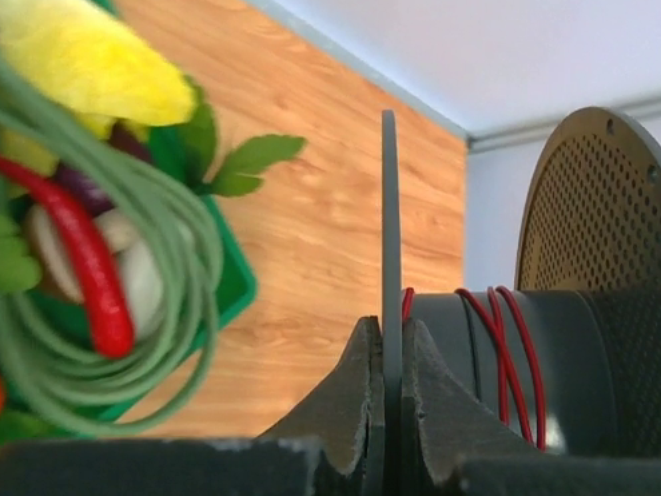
Input: Guess how far the surface at (370, 388) is from the lens.
1: 190 mm 2: 95 mm 3: 24 mm 4: 48 mm
Output: 2
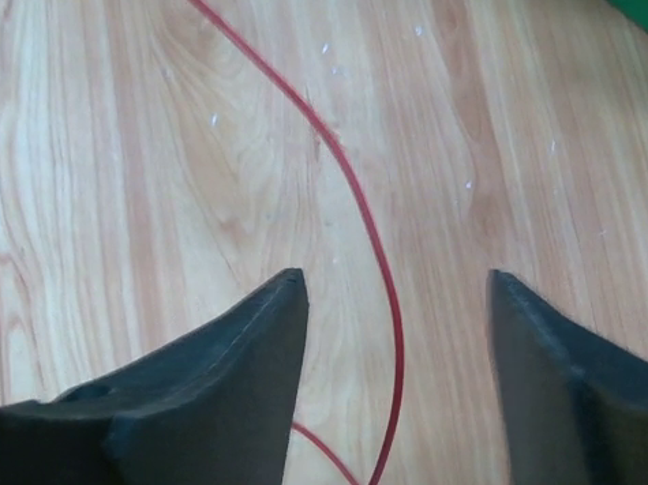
Input: Guess how far the surface at (337, 2) is from the lens.
1: 57 mm 2: 244 mm 3: 118 mm
Output: 2
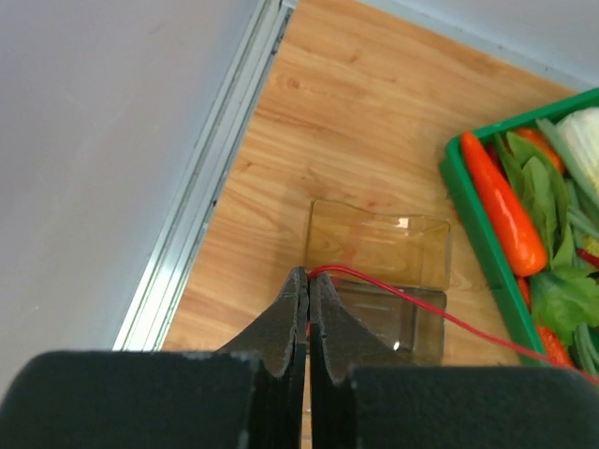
Input: Guess how far the surface at (250, 270) is from the lens.
1: 213 mm 2: 318 mm 3: 143 mm 4: 475 mm
Output: 4
